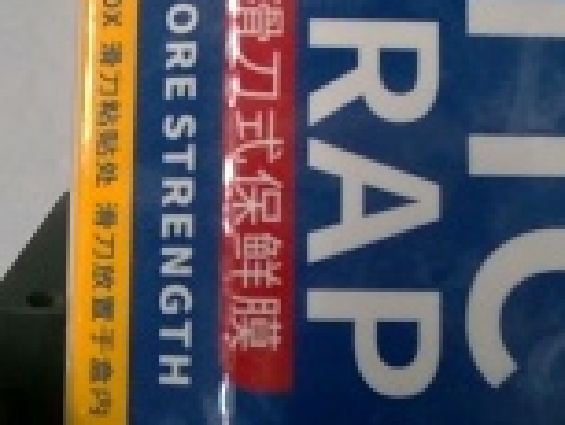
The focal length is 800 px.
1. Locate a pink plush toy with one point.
pink plush toy not visible
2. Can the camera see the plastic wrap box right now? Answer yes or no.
yes
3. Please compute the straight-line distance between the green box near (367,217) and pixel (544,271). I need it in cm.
green box not visible
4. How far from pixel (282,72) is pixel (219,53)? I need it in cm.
around 0.6 cm
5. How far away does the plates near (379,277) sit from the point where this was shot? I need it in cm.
not in the image
